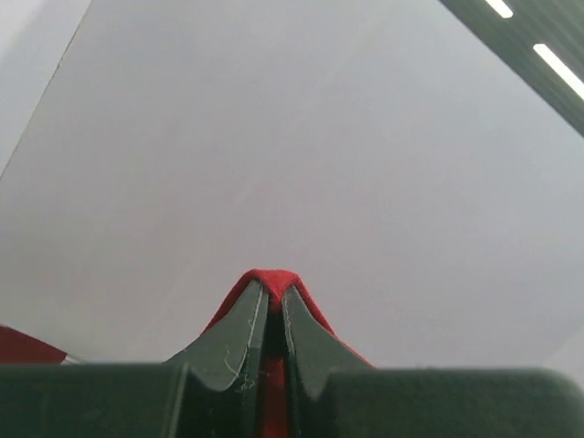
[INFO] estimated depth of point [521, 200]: 90 centimetres
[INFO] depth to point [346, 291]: 93 centimetres
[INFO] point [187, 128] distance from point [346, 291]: 46 centimetres
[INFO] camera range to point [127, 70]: 74 centimetres
